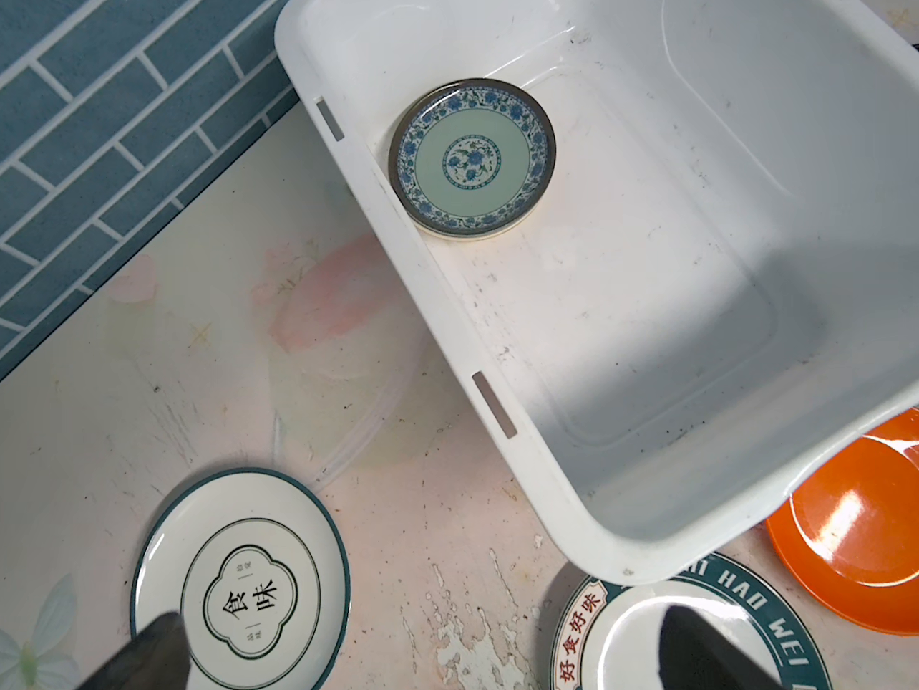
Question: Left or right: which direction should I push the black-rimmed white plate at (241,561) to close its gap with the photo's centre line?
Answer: right

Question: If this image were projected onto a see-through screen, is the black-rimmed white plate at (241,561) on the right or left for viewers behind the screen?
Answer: right

